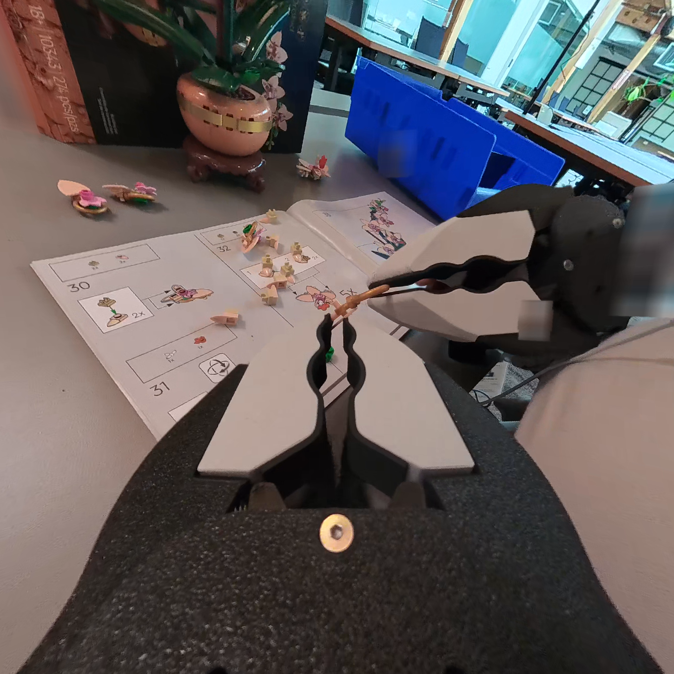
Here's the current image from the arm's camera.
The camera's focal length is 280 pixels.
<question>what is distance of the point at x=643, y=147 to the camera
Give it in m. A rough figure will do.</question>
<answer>4.39 m</answer>
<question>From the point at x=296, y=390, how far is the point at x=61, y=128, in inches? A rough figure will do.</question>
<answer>13 in</answer>
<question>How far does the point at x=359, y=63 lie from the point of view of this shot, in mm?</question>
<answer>420 mm</answer>
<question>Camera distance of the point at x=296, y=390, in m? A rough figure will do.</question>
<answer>0.08 m</answer>
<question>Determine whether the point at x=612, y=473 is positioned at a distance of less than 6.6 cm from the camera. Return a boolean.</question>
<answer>False</answer>
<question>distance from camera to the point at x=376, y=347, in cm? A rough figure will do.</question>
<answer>10 cm</answer>
